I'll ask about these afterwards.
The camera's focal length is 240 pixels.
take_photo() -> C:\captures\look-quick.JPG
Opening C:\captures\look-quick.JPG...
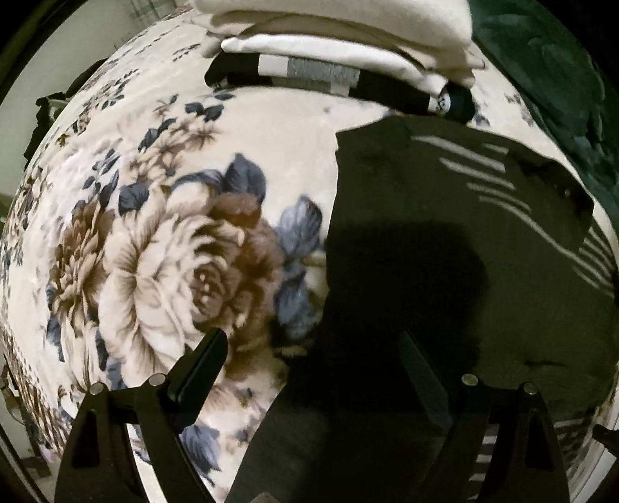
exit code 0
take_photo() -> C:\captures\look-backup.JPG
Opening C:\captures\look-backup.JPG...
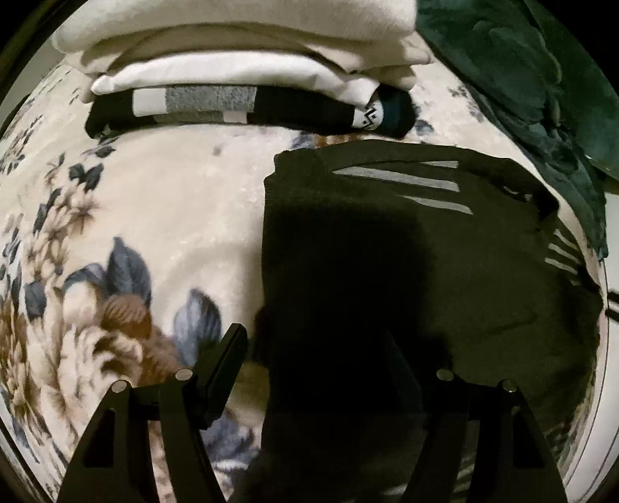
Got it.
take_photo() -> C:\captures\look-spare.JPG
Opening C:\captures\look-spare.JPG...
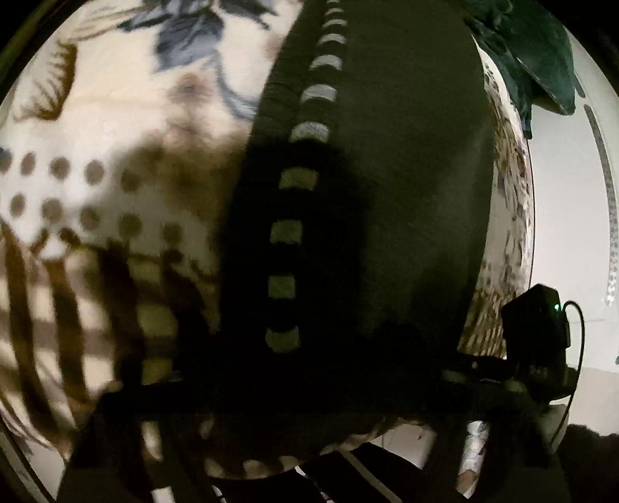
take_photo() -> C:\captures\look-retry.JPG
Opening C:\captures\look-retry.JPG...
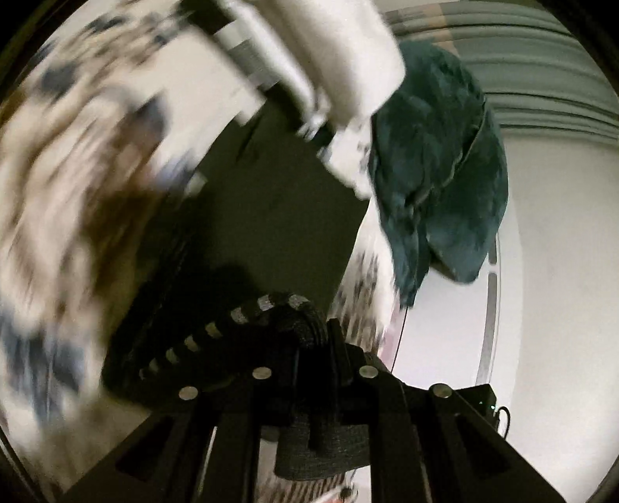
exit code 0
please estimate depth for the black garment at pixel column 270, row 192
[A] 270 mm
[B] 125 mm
A

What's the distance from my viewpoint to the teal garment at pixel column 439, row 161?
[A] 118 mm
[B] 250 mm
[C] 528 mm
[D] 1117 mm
C

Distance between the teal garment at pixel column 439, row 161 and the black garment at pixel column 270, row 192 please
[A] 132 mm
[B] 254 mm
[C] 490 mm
C

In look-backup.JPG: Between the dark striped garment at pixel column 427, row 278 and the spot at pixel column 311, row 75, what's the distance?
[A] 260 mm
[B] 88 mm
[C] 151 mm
C

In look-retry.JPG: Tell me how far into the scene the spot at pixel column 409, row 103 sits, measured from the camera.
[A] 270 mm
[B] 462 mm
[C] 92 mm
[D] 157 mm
B

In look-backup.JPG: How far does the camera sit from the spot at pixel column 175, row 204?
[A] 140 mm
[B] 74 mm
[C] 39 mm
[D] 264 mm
A

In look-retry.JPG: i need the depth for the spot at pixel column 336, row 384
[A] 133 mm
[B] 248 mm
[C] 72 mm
C

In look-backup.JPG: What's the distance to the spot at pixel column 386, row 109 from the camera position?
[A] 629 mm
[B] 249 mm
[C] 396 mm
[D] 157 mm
D

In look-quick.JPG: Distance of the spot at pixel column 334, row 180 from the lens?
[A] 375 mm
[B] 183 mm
B

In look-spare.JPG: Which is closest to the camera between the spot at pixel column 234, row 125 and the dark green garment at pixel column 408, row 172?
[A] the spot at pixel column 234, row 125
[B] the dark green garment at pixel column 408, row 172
A

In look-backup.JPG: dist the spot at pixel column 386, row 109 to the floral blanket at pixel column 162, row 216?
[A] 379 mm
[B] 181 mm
B

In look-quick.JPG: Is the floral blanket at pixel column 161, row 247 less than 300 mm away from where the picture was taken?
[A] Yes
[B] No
A

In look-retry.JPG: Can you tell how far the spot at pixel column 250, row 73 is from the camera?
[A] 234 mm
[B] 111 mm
A

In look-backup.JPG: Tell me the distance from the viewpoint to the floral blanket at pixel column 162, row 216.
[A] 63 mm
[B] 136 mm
B

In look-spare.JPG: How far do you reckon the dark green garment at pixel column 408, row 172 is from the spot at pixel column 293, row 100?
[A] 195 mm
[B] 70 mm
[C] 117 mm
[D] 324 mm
B

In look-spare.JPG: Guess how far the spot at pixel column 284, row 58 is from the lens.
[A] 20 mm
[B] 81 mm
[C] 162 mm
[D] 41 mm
B

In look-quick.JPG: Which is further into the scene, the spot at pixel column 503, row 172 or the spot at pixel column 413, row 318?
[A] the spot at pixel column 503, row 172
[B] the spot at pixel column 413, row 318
A

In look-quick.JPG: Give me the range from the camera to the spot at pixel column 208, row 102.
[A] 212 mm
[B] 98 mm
A

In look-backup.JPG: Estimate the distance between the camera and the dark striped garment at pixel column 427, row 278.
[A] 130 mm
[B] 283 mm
A

